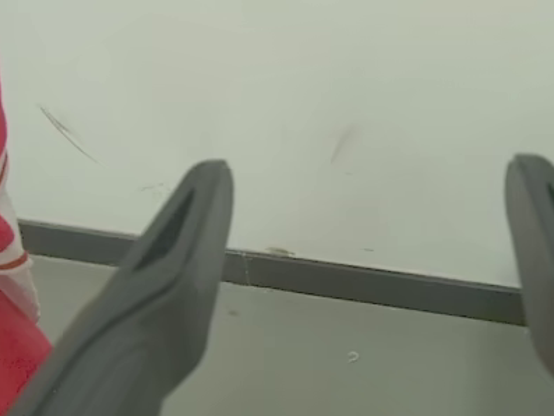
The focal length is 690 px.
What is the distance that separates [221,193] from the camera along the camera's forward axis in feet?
0.342

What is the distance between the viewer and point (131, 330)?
0.269ft

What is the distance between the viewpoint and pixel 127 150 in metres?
0.586

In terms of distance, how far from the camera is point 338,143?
52.0 centimetres

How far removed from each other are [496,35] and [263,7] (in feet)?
0.507

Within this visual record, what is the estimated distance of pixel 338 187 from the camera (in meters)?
0.550

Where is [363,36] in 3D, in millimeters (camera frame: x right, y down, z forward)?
(58, -115, 456)

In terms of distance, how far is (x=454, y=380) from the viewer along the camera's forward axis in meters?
0.598

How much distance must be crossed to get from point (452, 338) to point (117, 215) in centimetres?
33.0

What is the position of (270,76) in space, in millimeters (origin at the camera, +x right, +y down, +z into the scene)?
(-4, -96, 499)

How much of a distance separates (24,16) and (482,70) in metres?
0.335

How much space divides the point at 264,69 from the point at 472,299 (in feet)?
0.893

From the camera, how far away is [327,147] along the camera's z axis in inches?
20.69

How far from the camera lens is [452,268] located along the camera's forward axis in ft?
1.877

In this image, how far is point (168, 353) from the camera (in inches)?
3.46

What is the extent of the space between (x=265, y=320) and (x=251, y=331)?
1.8 cm

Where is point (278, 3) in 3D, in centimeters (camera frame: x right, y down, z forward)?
(0.2, -13.7, 45.9)

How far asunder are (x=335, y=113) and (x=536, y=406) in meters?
0.303
